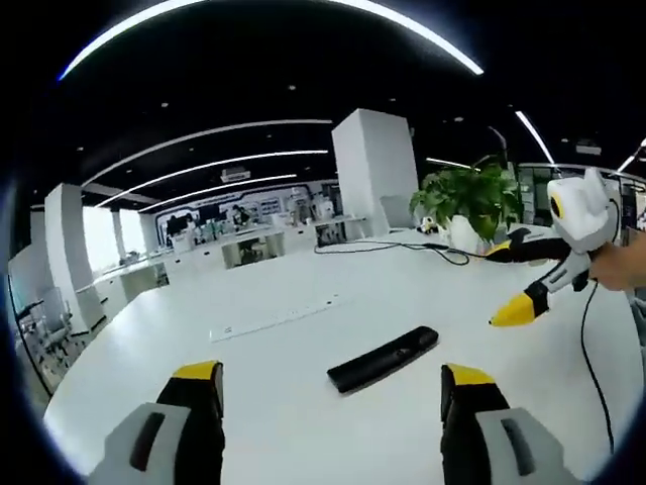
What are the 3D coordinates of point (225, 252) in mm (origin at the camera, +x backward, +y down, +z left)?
(-1735, -35, 959)

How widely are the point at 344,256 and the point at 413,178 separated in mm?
1714

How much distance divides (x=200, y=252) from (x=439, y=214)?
169.4cm

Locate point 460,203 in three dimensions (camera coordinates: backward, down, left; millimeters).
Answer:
(-544, -157, -383)

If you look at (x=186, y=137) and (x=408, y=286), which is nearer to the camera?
(x=408, y=286)

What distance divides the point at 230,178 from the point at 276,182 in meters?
0.867

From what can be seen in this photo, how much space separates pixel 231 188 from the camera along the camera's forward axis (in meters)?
3.533

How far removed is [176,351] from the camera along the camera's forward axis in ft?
0.894

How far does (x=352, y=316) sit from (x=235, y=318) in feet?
0.752

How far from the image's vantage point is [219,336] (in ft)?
1.045

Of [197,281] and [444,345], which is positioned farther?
[197,281]

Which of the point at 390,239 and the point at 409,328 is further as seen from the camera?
the point at 390,239

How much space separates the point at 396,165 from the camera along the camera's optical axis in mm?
1910

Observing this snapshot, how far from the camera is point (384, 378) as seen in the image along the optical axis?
0.208m

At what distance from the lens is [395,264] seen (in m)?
0.584

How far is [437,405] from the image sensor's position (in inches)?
6.00

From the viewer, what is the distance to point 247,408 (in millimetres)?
176
